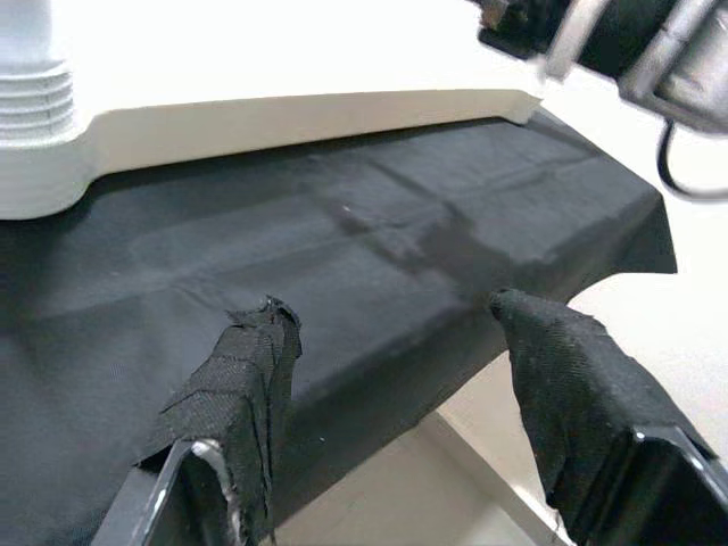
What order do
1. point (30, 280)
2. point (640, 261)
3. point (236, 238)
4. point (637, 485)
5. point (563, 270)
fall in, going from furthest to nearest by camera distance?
point (640, 261) > point (563, 270) > point (236, 238) > point (30, 280) > point (637, 485)

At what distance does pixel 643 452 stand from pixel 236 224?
0.19 m

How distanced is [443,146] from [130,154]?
0.800 feet

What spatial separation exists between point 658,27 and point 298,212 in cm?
17.2

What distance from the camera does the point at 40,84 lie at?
0.16 meters

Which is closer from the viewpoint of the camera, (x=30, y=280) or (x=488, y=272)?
(x=30, y=280)

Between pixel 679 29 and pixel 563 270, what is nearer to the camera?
pixel 679 29

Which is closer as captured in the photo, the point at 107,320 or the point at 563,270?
the point at 107,320

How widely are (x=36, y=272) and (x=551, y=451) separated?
173 millimetres

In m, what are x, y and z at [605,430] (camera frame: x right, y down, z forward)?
(0.034, 0.022, 0.064)

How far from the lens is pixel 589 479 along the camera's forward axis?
0.218 feet

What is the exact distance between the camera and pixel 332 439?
0.19 metres

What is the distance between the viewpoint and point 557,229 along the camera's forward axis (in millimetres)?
351

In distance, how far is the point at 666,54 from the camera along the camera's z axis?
0.544 ft

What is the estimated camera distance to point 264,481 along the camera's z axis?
3.05 inches

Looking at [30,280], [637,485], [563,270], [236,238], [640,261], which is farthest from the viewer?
[640,261]

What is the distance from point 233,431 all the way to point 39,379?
4.34 inches

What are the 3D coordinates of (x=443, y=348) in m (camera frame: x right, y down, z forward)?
(0.039, 0.038, 0.226)

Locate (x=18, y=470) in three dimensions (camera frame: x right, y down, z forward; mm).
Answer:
(-91, 53, 122)

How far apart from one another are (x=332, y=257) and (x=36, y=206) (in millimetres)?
124

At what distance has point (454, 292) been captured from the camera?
24.8cm

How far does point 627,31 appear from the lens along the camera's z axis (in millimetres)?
169

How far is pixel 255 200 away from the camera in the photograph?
238 millimetres
